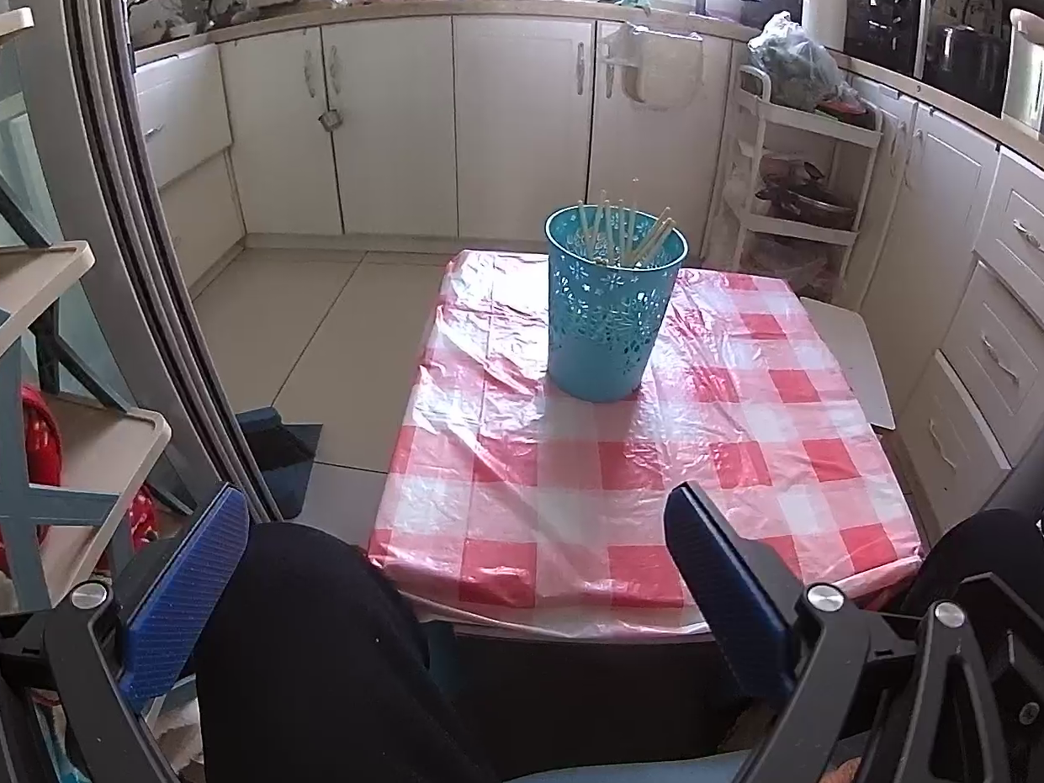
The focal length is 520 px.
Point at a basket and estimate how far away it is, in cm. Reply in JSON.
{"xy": [608, 313], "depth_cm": 42.4}
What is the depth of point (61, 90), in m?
0.28
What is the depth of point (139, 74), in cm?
95.4
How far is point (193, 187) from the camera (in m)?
1.32
